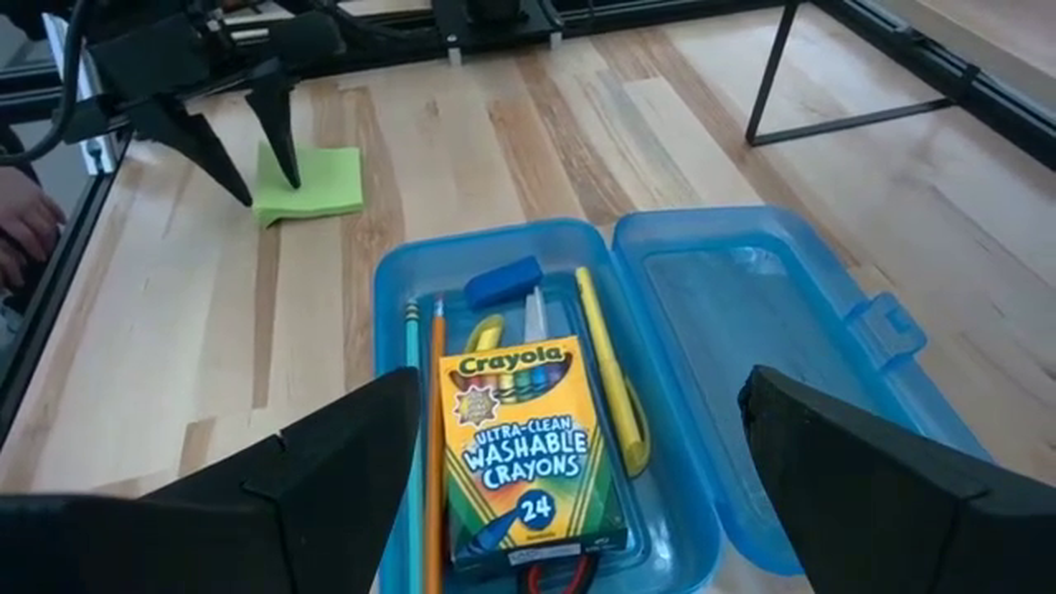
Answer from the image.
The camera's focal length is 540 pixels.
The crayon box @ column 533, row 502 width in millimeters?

The crayon box @ column 533, row 502 has a width of 71 mm.

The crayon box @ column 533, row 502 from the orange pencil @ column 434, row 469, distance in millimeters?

The straight-line distance between the crayon box @ column 533, row 502 and the orange pencil @ column 434, row 469 is 59 mm.

